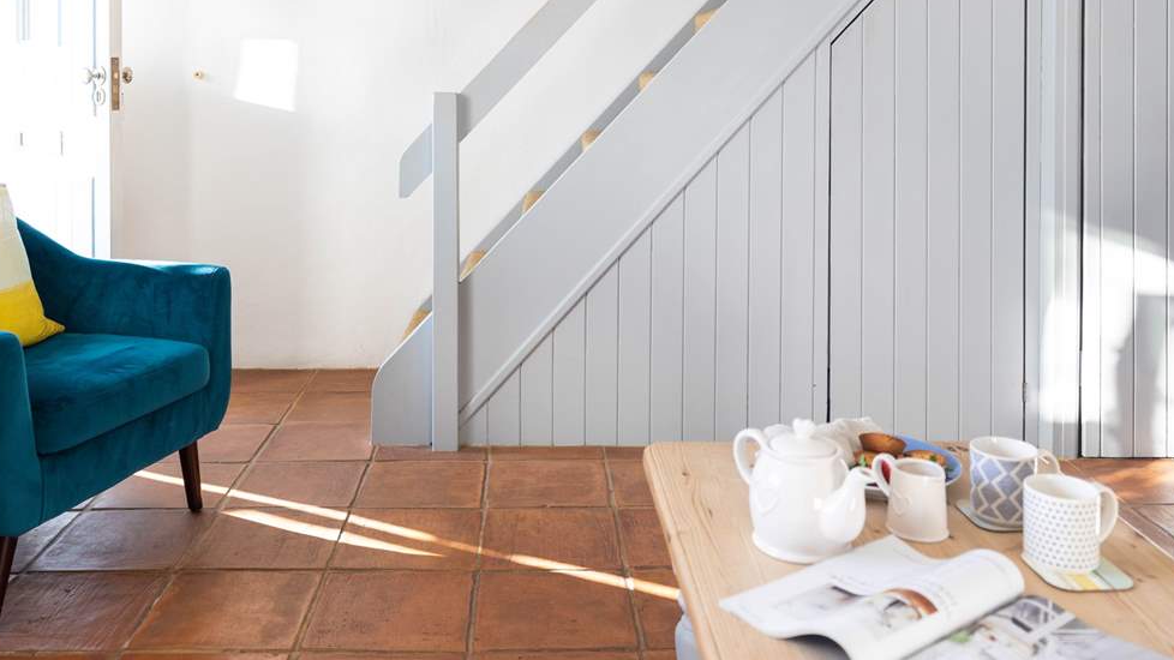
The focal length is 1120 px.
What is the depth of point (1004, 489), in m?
1.413
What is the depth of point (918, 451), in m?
1.639
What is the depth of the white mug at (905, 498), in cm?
138.1
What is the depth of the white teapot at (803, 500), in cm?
131.3
